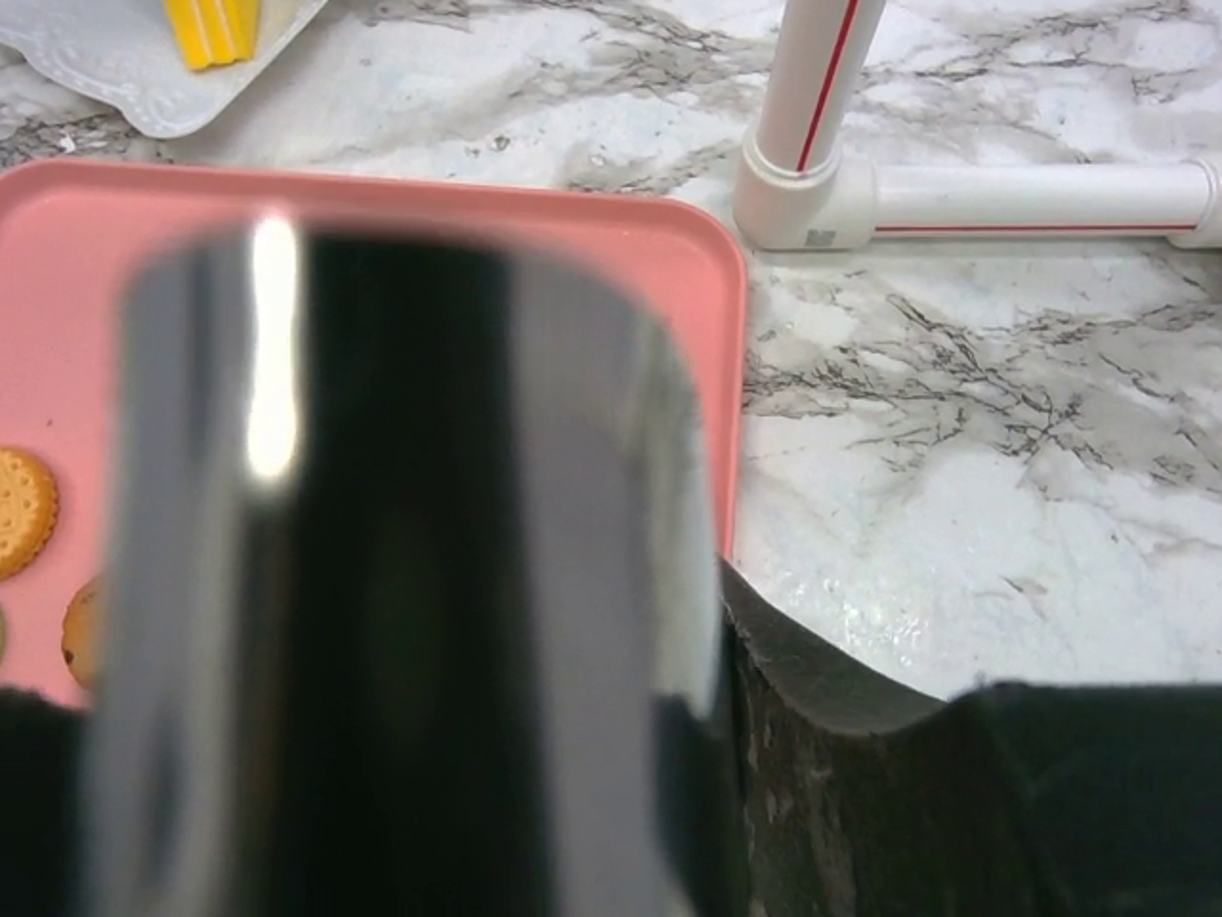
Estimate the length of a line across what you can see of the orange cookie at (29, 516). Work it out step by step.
Physical size ≈ 3.9 cm
Edges: (29, 453), (29, 562)
Apparent size = 562 − 453 = 109 px
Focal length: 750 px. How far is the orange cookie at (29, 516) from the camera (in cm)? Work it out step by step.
Depth = focal length × physical size / apparent size = 750 × 3.9 / 109 = 26.8 cm
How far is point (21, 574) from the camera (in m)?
0.26
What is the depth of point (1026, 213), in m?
0.27
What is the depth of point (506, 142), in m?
0.31
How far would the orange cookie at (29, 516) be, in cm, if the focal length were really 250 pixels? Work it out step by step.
Depth = focal length × physical size / apparent size = 250 × 3.9 / 109 = 8.9 cm
